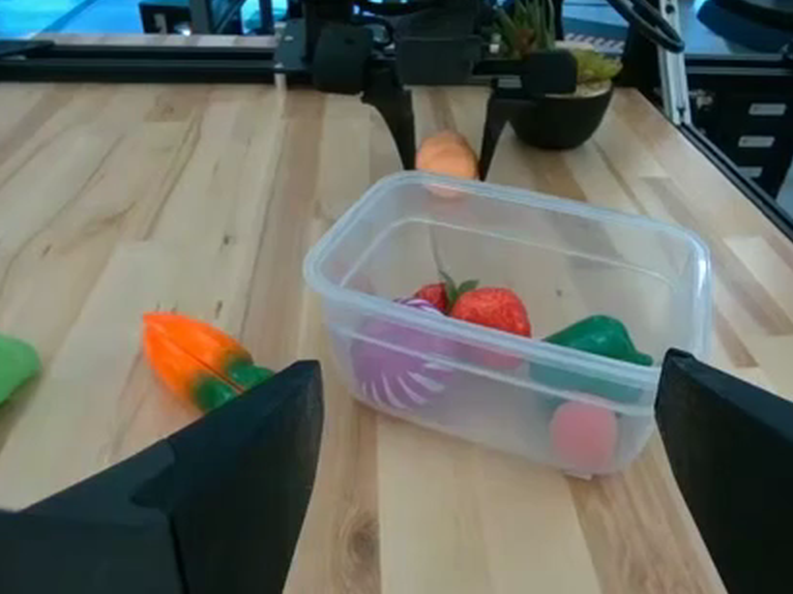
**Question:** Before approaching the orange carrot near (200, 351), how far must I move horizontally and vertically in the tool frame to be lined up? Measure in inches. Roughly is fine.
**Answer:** 5 in left, 3 in down

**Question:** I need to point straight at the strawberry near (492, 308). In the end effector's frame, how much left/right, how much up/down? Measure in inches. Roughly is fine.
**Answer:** 1 in right, 3 in down

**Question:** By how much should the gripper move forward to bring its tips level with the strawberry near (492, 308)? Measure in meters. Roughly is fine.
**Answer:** 0.20 m

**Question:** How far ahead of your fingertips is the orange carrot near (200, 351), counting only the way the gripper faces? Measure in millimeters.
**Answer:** 175 mm

